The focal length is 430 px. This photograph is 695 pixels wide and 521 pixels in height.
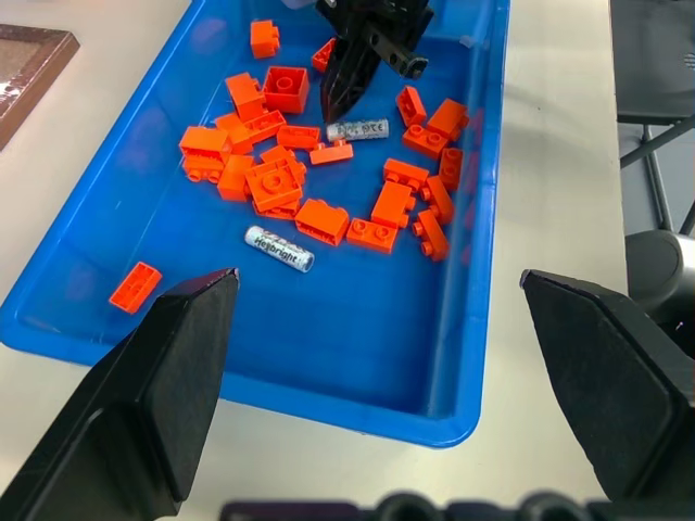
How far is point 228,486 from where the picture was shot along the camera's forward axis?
216mm

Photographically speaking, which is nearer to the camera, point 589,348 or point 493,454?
point 589,348

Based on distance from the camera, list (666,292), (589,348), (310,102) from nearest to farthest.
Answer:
(589,348) < (310,102) < (666,292)

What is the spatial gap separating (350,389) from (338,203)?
4.75 inches

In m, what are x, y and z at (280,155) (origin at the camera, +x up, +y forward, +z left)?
(0.073, 0.291, 0.045)

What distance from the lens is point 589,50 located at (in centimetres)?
36.6

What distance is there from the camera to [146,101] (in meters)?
0.264

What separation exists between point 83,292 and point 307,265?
0.413 feet

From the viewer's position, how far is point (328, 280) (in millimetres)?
263

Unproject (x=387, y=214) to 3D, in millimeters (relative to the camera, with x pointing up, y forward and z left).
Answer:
(30, 266, -25)

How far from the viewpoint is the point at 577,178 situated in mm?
301

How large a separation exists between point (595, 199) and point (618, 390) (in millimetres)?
267

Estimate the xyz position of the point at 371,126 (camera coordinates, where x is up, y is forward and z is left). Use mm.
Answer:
(97, 304, -17)

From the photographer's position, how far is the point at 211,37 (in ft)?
1.051

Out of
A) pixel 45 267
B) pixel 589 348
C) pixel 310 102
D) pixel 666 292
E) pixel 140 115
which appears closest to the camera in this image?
pixel 589 348

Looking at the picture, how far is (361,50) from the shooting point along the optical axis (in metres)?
0.257

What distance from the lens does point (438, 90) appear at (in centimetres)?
33.2

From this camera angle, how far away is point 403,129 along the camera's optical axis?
31.4cm

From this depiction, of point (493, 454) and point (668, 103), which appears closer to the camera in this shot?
point (493, 454)

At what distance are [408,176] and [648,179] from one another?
45.21 inches

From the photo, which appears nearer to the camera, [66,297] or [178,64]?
[66,297]

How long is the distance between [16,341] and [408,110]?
0.273 m

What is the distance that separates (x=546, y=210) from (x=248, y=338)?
0.211 meters
